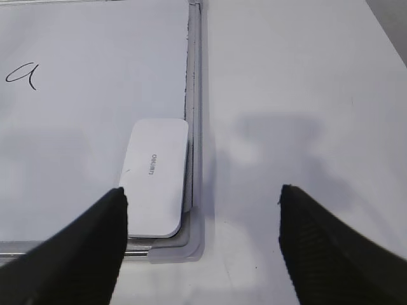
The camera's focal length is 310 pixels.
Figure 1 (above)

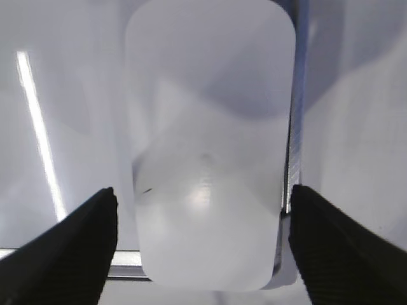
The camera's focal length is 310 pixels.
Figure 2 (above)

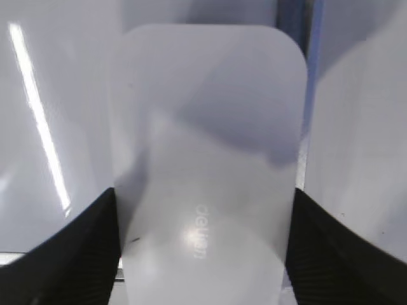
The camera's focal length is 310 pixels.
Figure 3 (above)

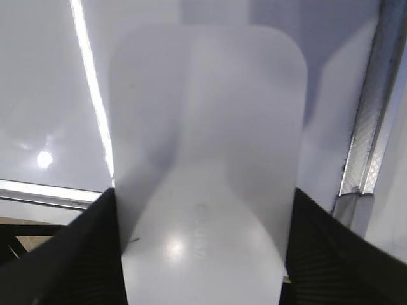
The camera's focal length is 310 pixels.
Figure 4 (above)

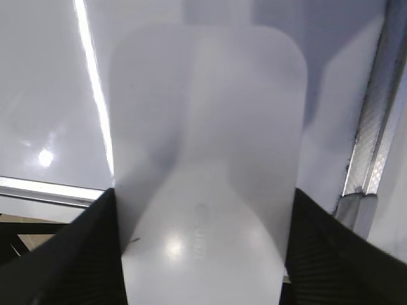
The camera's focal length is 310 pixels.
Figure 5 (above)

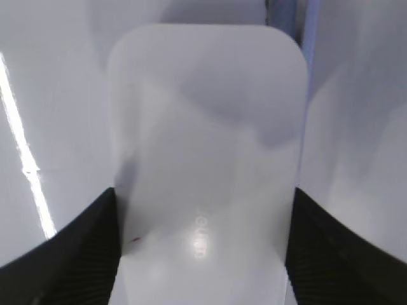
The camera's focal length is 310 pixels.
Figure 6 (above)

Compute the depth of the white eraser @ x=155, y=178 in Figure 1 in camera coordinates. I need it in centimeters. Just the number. 30.2
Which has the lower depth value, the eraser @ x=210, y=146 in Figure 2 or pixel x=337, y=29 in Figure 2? eraser @ x=210, y=146 in Figure 2
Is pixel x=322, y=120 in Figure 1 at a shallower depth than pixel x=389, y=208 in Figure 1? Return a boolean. False
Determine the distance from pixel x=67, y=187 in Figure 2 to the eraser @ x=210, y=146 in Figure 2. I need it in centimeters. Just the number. 9.5
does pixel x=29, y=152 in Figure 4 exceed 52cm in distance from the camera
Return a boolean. False
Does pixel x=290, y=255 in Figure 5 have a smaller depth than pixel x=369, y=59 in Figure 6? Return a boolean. True
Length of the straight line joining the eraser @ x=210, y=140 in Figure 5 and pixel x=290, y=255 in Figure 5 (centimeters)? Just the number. 4.8
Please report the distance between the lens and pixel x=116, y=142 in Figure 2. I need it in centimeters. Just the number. 16.0
